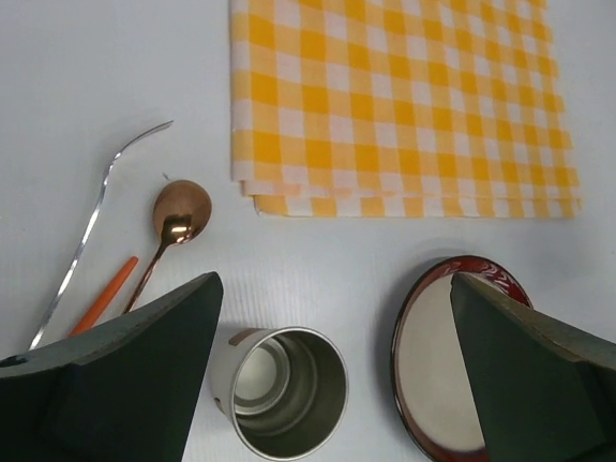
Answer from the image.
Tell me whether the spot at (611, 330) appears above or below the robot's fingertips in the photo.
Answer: below
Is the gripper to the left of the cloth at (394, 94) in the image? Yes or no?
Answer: yes
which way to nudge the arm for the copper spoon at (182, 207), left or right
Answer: left
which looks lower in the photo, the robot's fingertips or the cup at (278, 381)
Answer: the cup at (278, 381)
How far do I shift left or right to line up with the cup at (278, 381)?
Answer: 1.8 in to the left
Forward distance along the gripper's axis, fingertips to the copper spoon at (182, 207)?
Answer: 5.0 in
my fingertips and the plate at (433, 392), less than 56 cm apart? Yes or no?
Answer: yes
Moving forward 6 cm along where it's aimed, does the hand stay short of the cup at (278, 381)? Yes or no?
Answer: no
